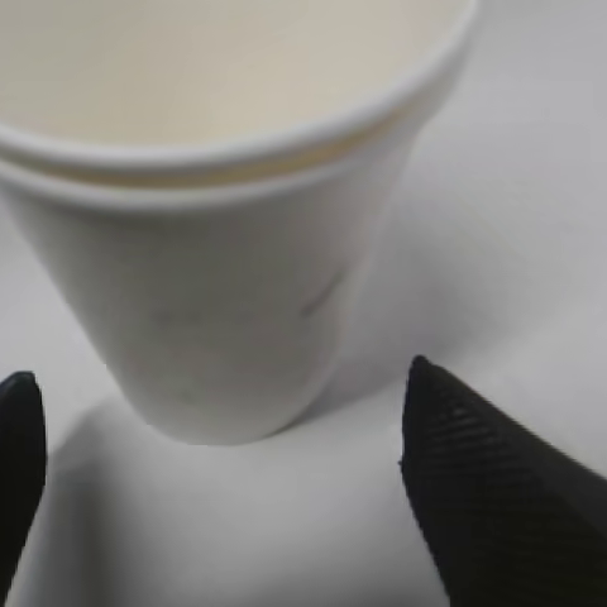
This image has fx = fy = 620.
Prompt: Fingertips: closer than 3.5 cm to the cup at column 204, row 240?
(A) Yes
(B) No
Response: (B)

